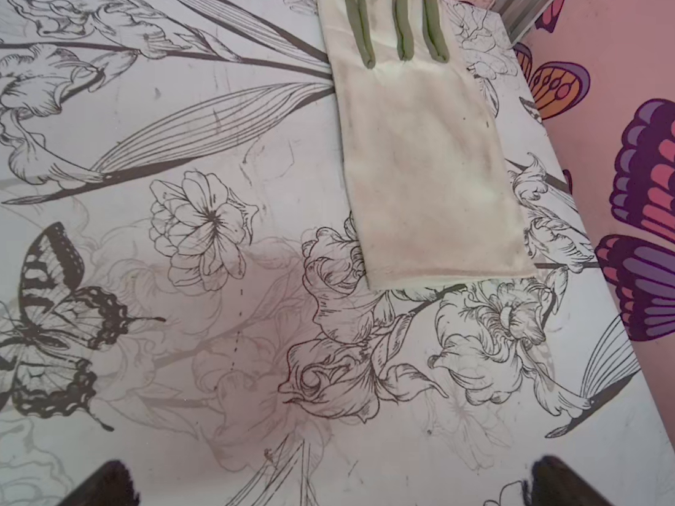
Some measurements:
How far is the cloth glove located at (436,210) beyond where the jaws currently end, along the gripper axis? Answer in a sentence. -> Along where the gripper points, the separation between its tips and the cloth glove located at (436,210) is 19.6 centimeters.
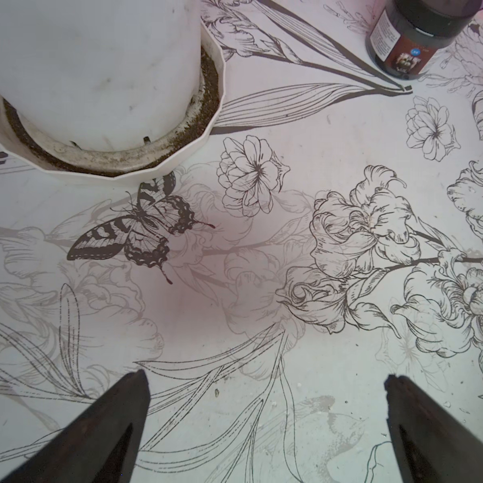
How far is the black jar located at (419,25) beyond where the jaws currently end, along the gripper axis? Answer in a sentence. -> Along where the gripper points, the separation between its tips and the black jar located at (419,25) is 20.7 centimeters.
